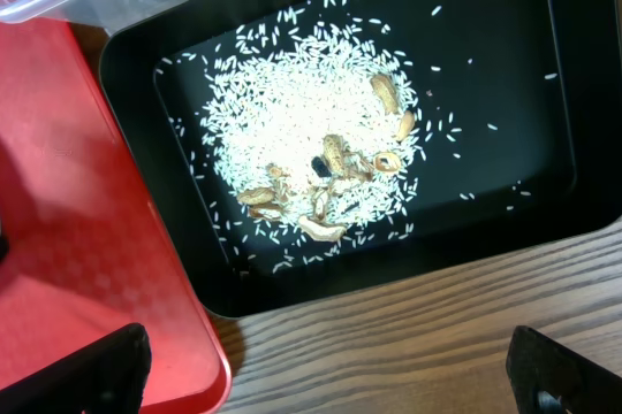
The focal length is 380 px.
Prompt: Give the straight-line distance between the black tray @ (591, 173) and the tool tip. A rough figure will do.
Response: 22 centimeters.

